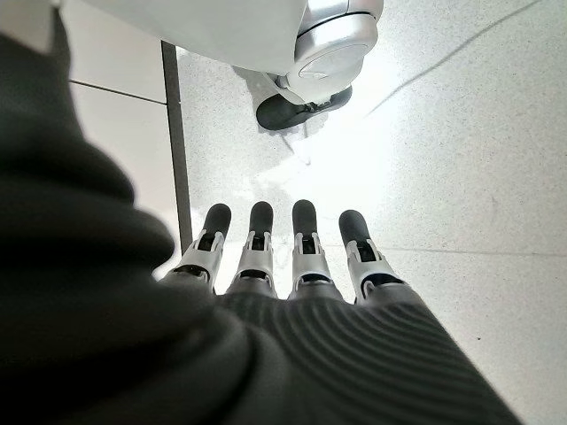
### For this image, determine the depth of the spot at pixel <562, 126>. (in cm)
Roughly 45.0 cm from the viewpoint.

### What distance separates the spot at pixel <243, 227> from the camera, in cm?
Somewhere near 63.3 cm.

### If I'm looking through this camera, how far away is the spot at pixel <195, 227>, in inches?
Roughly 25.4 in.

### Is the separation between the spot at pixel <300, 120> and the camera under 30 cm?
Nope

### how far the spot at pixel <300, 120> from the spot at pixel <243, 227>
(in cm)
27.0 cm

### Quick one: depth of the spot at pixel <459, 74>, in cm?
47.1 cm, roughly.

